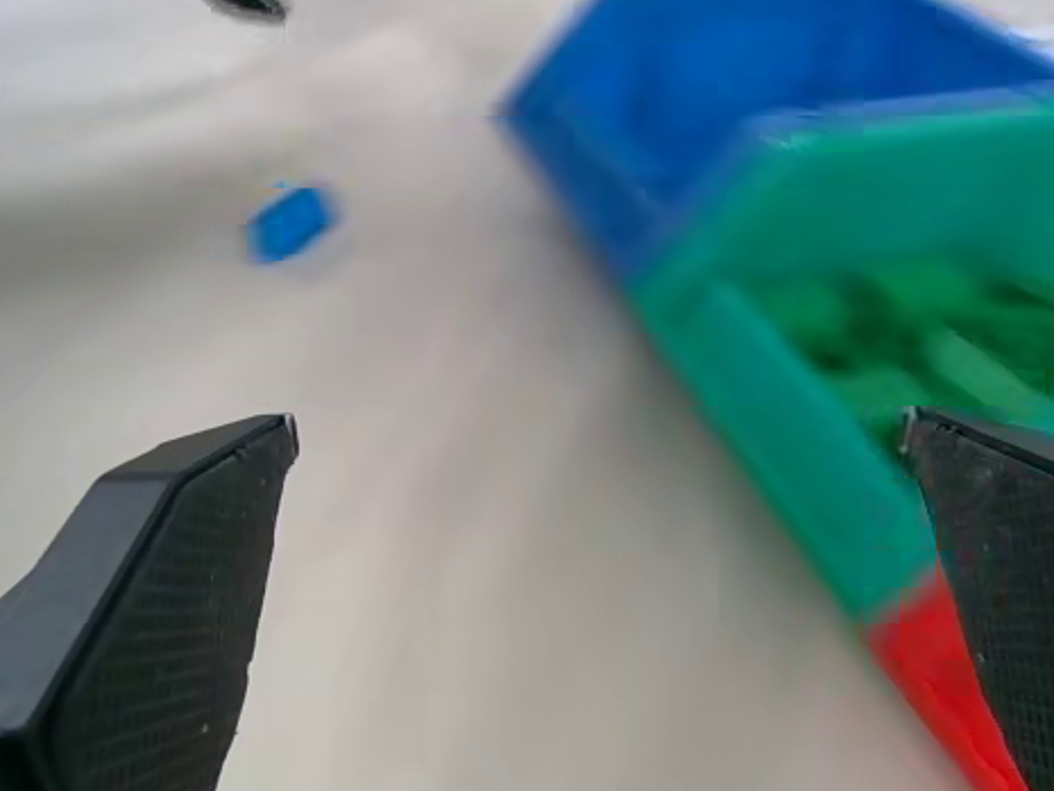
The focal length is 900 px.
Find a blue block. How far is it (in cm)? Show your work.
Position in the image: (304, 211)
Endpoints: (253, 251), (327, 199)
Size in the image = √((327 − 253)² + (251 − 199)²) = 90 px
True size ≈ 3.3 cm
Distance from the camera = focal length × true size ÷ size in the image = 900 × 3.3 ÷ 90 = 33.0 cm
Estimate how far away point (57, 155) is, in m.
0.35
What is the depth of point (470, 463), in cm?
25.3
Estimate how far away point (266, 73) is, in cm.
41.7
